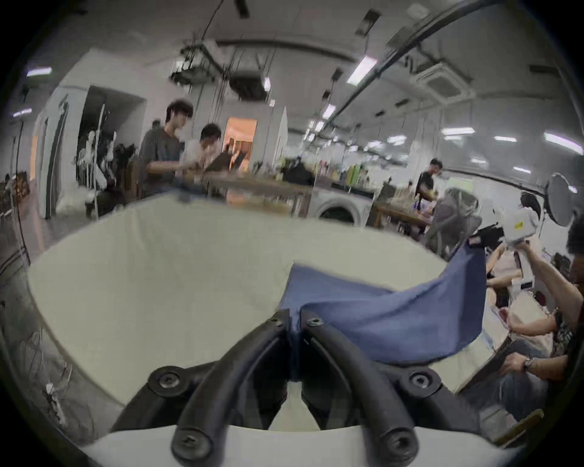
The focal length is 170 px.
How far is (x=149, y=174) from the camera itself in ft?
3.285

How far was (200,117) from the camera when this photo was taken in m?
4.575

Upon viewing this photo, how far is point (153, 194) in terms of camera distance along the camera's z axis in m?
1.062

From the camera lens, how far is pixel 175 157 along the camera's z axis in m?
1.171

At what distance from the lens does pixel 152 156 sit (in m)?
0.976

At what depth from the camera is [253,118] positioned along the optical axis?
5.145m

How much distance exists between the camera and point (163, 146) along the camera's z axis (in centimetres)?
102.7

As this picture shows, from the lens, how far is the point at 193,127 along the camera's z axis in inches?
182.07

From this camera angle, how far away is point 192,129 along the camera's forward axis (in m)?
4.636
